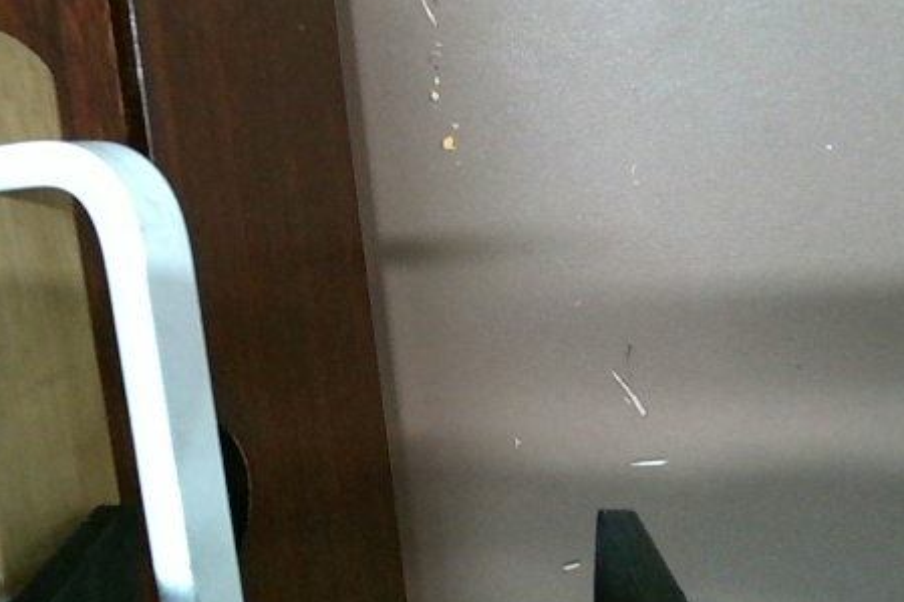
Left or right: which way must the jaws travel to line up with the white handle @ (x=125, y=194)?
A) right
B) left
B) left
